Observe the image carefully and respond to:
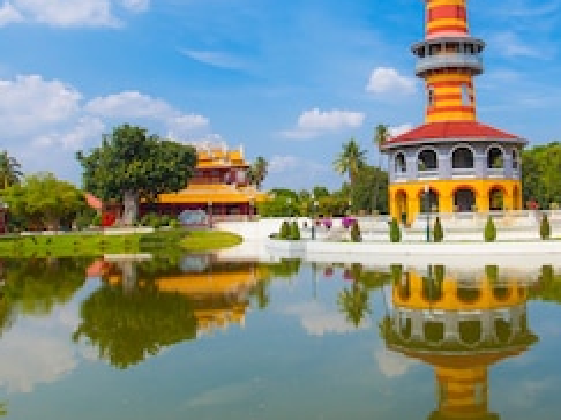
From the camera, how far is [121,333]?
13104mm

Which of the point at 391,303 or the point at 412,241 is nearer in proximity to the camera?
the point at 391,303

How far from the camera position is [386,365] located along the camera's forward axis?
9.43m

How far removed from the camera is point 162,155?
1943 inches

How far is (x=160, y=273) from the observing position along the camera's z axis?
80.4 feet

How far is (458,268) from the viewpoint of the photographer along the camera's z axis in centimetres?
2150

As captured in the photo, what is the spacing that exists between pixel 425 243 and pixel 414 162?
29.2ft

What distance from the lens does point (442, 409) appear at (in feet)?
23.6

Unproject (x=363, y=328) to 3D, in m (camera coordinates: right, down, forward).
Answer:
(1.61, 2.17, 12.55)

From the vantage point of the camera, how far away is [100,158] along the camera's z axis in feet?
162

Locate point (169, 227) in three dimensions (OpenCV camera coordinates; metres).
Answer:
(-6.47, 0.92, 43.14)

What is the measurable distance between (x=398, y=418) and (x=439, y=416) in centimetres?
43

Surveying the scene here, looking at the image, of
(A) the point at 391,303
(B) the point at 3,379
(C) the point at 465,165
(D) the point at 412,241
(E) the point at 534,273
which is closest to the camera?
(B) the point at 3,379

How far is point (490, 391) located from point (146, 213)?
155 ft

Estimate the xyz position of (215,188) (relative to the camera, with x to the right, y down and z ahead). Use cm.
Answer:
(-489, -195, 5642)

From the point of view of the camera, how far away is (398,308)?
14.9 m

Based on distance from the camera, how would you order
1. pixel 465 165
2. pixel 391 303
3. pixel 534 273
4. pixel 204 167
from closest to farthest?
pixel 391 303 → pixel 534 273 → pixel 465 165 → pixel 204 167

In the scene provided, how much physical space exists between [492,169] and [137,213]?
27.0 m

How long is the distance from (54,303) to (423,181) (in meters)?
21.5

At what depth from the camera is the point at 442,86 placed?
35181mm

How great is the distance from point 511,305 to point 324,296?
5166 mm

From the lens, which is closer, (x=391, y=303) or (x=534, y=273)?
(x=391, y=303)
